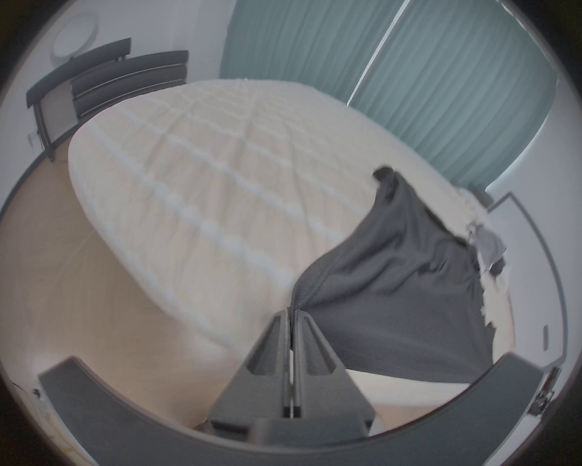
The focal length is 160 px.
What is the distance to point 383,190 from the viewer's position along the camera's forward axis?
258 mm

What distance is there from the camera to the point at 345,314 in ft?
0.397

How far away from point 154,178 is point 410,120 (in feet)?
5.904

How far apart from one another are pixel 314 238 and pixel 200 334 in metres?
0.145

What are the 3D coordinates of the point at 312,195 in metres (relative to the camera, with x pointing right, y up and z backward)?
(0.030, 0.050, -0.206)

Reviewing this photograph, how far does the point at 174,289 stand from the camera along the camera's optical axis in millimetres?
110

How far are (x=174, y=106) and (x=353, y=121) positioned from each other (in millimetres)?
693

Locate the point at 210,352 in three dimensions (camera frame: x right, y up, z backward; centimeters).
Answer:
(-6.8, -10.3, -10.5)

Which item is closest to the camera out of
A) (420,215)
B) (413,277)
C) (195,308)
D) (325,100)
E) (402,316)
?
(195,308)

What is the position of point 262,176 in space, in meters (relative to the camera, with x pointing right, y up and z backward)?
(-0.036, 0.074, -0.197)

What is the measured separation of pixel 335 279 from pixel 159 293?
15.5 centimetres

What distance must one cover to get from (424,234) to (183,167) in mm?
390

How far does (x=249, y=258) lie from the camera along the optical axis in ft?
0.450

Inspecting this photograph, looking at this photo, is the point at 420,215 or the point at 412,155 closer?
the point at 420,215

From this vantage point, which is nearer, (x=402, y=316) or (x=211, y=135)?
(x=402, y=316)

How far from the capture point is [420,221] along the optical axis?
0.816 ft

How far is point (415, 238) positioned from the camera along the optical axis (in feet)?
0.706

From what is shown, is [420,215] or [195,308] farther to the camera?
[420,215]

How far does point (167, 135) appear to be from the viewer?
0.589 feet

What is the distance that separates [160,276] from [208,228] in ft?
0.204

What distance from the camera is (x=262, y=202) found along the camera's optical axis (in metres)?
0.174

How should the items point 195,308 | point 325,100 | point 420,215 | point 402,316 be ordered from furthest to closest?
point 325,100, point 420,215, point 402,316, point 195,308

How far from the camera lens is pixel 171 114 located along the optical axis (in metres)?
0.211
